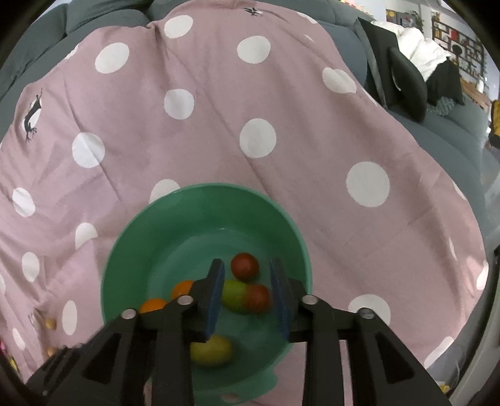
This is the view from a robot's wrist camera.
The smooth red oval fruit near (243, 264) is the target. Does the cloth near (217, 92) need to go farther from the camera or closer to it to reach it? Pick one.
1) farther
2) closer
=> 2
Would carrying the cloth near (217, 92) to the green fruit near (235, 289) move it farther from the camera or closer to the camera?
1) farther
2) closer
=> 2
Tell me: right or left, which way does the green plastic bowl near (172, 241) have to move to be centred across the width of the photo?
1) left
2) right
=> 2
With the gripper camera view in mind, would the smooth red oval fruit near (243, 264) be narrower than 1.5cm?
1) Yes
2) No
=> 2
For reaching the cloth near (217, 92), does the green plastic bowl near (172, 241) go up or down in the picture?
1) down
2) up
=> 2
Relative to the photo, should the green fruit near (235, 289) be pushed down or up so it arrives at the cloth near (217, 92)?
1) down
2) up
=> 2
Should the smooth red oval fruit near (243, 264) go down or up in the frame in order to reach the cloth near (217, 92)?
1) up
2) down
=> 1
